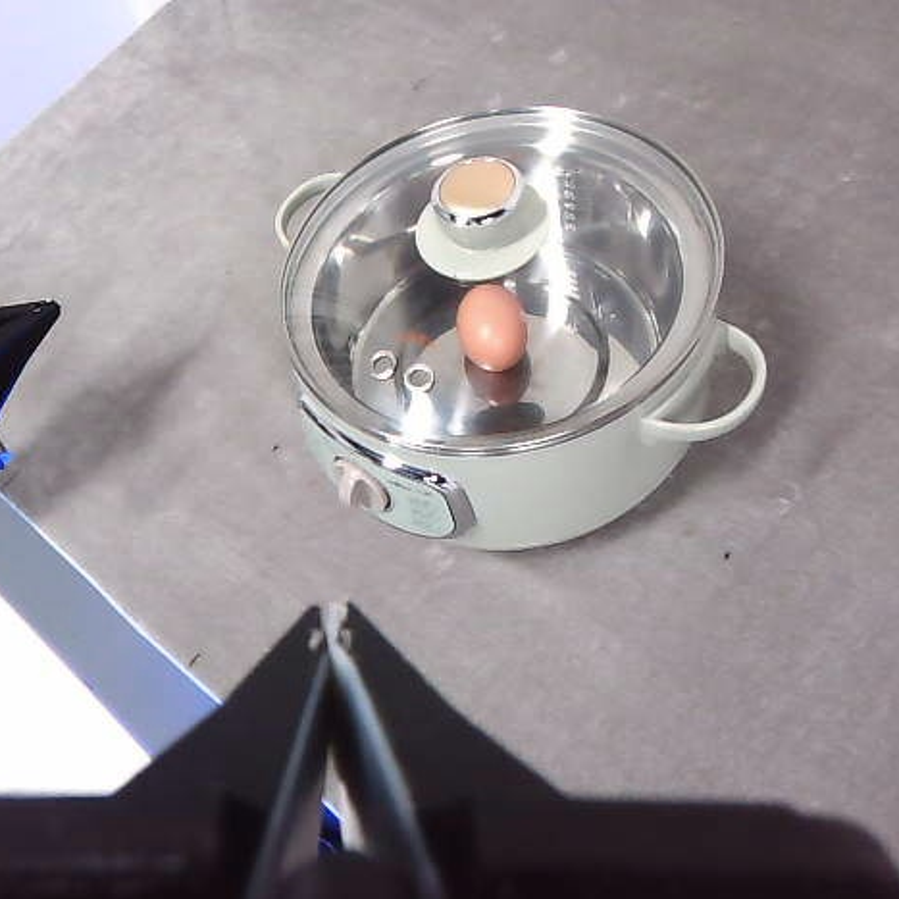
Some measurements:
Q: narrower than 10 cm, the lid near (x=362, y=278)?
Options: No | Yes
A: No
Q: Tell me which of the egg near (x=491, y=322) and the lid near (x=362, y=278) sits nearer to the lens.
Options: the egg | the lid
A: the egg
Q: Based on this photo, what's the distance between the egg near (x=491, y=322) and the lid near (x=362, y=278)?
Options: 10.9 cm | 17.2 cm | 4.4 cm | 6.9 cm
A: 10.9 cm
